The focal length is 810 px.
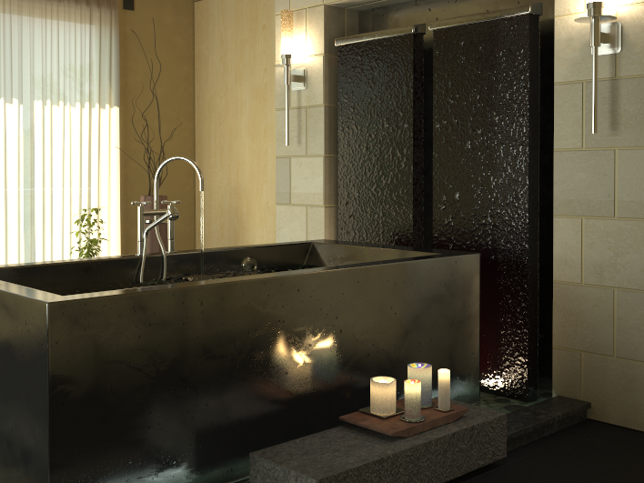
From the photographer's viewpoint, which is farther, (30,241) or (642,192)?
(30,241)

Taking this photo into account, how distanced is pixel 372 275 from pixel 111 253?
3204 millimetres

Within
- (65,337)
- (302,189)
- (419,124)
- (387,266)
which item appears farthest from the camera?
(302,189)

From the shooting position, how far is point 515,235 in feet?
13.1

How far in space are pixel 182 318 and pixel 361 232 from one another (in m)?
2.21

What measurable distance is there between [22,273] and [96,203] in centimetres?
265

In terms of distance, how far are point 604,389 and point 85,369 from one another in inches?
92.6

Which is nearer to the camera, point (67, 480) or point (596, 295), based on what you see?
point (67, 480)

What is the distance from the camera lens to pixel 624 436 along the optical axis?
139 inches

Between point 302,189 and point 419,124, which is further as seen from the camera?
point 302,189

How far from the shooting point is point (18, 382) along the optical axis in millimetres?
2532

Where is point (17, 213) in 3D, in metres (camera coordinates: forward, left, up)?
(5.47, 2.08, 0.19)

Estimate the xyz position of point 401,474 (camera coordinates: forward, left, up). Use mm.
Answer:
(2750, -265, -775)

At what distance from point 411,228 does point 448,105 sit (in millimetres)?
708

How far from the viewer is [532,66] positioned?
389 cm

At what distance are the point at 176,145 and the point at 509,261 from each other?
3241 millimetres

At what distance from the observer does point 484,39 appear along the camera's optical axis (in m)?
4.04

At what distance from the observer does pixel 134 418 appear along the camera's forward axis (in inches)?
102

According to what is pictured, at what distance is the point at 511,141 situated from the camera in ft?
13.0

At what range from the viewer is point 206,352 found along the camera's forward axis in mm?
2761

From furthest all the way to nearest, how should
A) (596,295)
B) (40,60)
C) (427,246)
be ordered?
1. (40,60)
2. (427,246)
3. (596,295)

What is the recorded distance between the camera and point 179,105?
20.8 ft

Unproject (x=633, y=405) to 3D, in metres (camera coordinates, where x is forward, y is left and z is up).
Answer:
(3.60, -1.36, -0.71)
